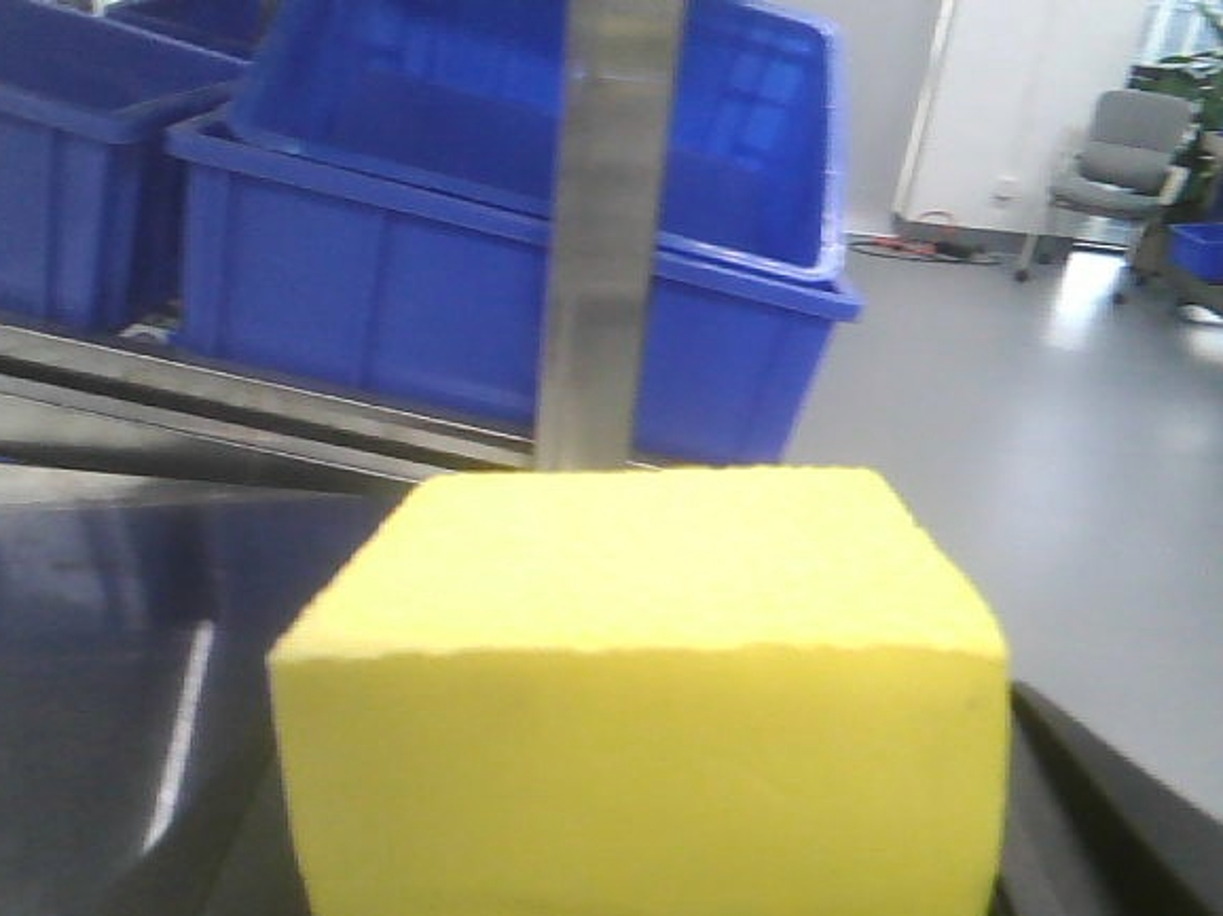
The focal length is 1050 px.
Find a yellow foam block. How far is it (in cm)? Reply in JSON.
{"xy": [652, 722], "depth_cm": 7.5}
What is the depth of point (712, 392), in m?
0.726
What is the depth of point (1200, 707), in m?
1.896
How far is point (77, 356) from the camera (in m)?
0.664
